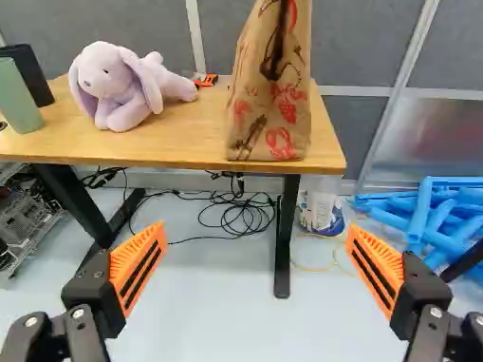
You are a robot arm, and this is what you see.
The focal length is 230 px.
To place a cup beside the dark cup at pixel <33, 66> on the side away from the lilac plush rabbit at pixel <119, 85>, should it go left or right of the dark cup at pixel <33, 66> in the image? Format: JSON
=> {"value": "left"}
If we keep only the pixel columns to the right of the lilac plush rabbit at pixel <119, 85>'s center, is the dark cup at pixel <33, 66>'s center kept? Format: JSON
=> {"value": "no"}
